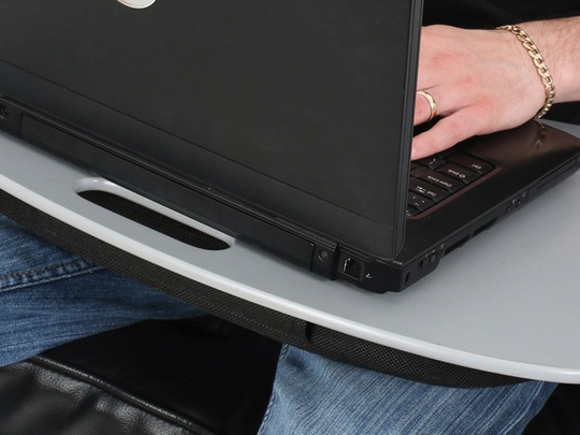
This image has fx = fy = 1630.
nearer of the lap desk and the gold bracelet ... lap desk
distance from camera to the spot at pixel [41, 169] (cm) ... 102
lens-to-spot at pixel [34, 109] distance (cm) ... 102
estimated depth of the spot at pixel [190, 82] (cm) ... 91
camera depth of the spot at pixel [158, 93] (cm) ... 93
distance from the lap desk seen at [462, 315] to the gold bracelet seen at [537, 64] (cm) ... 26
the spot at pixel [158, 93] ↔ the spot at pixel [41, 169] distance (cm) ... 12
